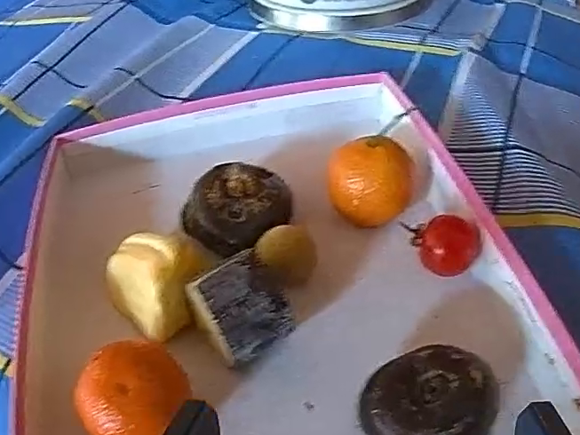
**If the small red fruit at pixel (446,240) and the small round tan fruit at pixel (288,248) were accidentally swapped, on which side of the small round tan fruit at pixel (288,248) would the small red fruit at pixel (446,240) then be, left or right?**
Left

**To nest the yellow fruit at pixel (149,272) onto the small round tan fruit at pixel (288,248), which horizontal direction must the yellow fruit at pixel (149,272) move as the camera sees it: right or left?**
Right

**If the photo were rotated 180 degrees, would the small red fruit at pixel (446,240) be to the right or left of the yellow fruit at pixel (149,272)?**
Left

